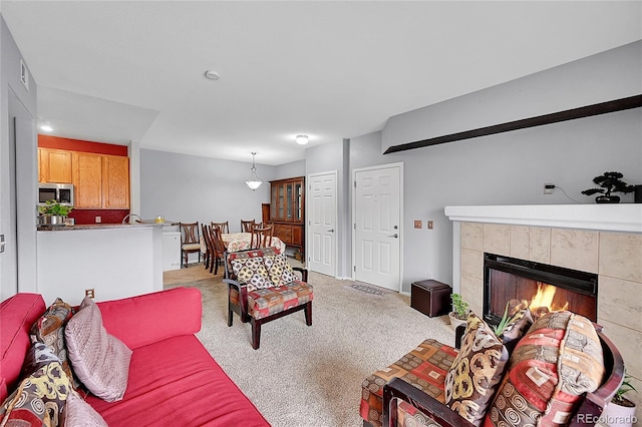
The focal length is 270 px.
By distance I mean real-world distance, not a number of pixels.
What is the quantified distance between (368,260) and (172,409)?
146 inches

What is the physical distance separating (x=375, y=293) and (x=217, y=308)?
2.25m

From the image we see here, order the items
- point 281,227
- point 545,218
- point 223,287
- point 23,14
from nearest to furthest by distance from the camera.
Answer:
1. point 23,14
2. point 545,218
3. point 223,287
4. point 281,227

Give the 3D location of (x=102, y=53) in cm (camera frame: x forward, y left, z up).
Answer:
(215, 173, 127)

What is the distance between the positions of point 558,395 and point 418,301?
2.67m

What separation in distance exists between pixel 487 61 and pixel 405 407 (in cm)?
258

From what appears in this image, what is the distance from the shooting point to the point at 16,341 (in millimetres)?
1019

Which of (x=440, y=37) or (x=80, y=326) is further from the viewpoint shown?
(x=440, y=37)

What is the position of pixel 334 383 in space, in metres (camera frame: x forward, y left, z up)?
(2.03, -0.10, -1.28)

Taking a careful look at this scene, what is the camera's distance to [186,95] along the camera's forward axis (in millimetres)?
2959

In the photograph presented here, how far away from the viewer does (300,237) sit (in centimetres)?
626

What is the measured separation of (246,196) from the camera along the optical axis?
24.2ft

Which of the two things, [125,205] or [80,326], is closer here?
[80,326]

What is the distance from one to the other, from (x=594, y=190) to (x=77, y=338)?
3.54m

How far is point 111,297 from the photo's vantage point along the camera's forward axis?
3039mm

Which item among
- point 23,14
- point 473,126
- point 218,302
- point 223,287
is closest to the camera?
point 23,14

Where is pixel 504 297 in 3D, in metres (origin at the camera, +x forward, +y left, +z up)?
(2.83, -1.92, -0.88)

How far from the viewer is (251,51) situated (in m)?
2.13

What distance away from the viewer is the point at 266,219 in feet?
25.2

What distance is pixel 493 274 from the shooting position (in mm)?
2910

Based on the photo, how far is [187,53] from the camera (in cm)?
215

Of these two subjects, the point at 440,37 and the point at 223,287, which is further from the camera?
the point at 223,287

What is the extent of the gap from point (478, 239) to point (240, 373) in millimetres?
2716
